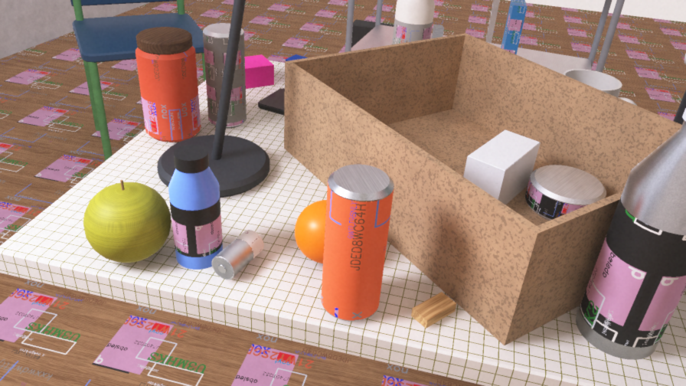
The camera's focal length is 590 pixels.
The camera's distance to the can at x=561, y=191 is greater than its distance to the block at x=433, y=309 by 13.4 centimeters.
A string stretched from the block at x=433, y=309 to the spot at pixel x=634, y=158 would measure 33.2 centimeters.
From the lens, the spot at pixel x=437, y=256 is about 55.6 centimeters away.
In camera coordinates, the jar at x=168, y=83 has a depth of 72.8 centimeters.
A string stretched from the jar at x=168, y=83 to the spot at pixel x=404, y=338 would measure 43.5 centimeters.
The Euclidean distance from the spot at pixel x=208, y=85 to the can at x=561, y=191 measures 46.9 centimeters.
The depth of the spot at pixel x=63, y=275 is 56.5 centimeters.
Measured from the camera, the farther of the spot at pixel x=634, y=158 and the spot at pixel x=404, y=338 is the spot at pixel x=634, y=158.
